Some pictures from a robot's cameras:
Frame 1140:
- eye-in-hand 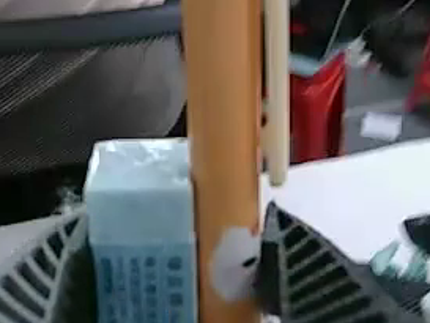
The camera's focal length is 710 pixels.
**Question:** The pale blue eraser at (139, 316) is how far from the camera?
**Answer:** Roughly 11.7 cm.

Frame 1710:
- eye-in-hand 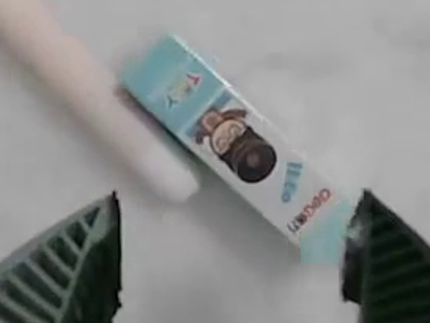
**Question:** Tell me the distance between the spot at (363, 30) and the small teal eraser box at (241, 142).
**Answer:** Roughly 4.1 cm.

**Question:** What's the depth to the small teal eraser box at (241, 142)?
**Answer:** Roughly 15.8 cm.

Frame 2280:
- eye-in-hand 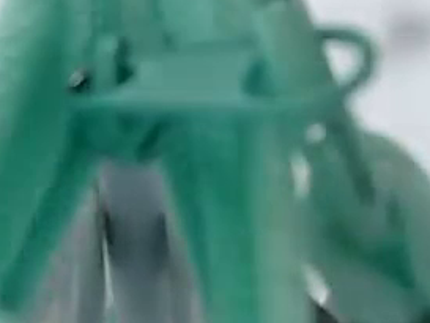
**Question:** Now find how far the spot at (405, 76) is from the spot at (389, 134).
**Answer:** Roughly 3.9 cm.

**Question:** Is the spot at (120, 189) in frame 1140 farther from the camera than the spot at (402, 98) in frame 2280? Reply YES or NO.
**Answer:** NO.

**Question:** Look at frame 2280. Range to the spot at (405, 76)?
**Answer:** Roughly 33.1 cm.

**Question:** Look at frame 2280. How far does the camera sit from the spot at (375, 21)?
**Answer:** Roughly 35.8 cm.

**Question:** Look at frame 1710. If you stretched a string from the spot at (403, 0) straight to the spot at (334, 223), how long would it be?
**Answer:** Roughly 5.5 cm.

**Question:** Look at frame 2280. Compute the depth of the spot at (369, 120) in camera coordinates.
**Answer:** Roughly 31.5 cm.

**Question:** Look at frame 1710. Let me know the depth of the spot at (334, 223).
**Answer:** Roughly 16.3 cm.

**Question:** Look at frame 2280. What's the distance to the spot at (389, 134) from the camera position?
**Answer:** Roughly 30.6 cm.

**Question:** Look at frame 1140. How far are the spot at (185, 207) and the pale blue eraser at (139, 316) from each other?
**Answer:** Roughly 2.1 cm.

